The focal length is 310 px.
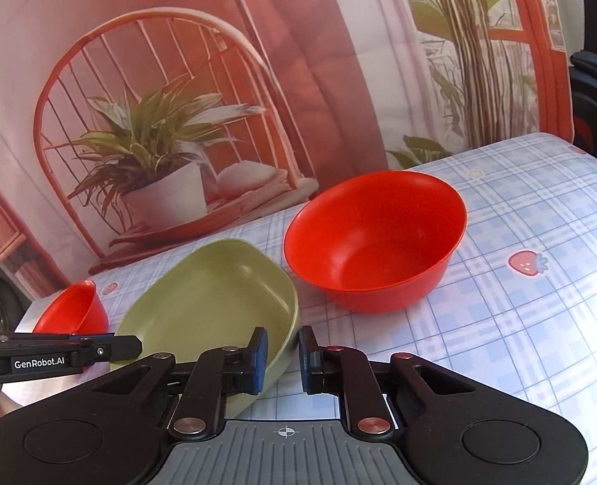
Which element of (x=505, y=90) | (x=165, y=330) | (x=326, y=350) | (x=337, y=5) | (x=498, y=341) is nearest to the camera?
(x=326, y=350)

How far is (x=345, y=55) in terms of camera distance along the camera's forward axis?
1.155 feet

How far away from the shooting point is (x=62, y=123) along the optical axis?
353 mm

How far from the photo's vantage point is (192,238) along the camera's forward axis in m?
0.49

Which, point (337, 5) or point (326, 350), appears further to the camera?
point (337, 5)

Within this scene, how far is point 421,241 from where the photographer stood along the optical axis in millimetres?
217

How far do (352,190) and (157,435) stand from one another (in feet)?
0.70

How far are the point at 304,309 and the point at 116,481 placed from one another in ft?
0.63

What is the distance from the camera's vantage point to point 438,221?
7.69 inches

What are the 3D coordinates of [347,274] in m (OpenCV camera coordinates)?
(0.036, 0.024, 0.229)

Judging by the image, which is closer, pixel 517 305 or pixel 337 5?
pixel 517 305

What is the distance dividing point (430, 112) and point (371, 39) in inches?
5.36

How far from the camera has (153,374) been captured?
7.3 centimetres

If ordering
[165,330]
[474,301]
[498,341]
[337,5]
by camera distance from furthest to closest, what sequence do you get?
[337,5], [165,330], [474,301], [498,341]

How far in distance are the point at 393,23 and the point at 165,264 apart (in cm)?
42.7

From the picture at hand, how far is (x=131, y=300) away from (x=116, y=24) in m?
0.36

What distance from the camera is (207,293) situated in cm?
20.4

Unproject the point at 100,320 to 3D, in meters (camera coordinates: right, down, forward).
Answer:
(-0.191, 0.073, 0.252)

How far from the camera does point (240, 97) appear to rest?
0.38m

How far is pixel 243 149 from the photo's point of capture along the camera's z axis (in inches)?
16.77

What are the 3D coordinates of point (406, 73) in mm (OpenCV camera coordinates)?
(148, -231, 364)

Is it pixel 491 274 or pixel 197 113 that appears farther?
pixel 197 113

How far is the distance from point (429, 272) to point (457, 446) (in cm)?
10.7
